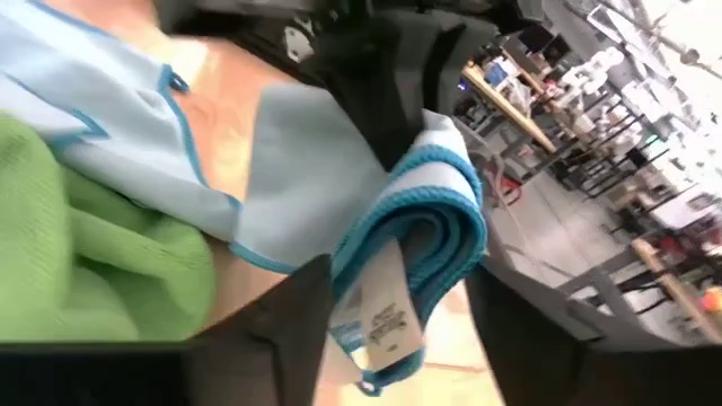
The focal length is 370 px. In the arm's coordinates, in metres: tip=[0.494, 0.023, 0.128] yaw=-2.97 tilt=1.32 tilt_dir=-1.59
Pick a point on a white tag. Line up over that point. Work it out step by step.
White tag: at (384, 321)
Going straight down, the gripper lands at: (398, 267)
Gap right in the picture: about -0.002 m
Gap up in the picture: about -0.016 m
Picture right, in the arm's axes = (cos(yaw), sin(yaw)) = (cos(-2.97), sin(-2.97)) = (-0.985, -0.171)
Picture up, in the arm's axes = (-sin(yaw), cos(yaw)) = (0.171, -0.985)
Move = gap right * picture right + gap up * picture up = -0.002 * (-0.985, -0.171) + (-0.016) * (0.171, -0.985) = (-0.001, 0.016) m
Goal = tip + move = (0.494, 0.023) + (-0.001, 0.016) = (0.493, 0.039) m
Length of the move = sqrt((-0.001)^2 + 0.016^2) = 0.016 m
Already lined up (within 0.02 m)? 0.016 < 0.02, so yes
